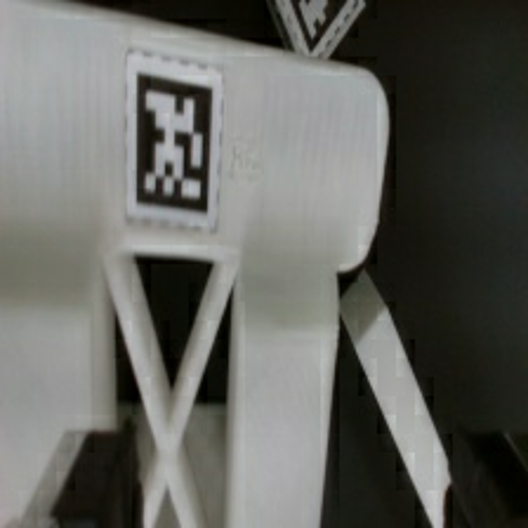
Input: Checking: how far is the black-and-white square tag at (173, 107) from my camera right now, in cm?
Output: 10.4 centimetres.
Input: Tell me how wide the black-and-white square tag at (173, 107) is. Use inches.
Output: 1.0 inches.
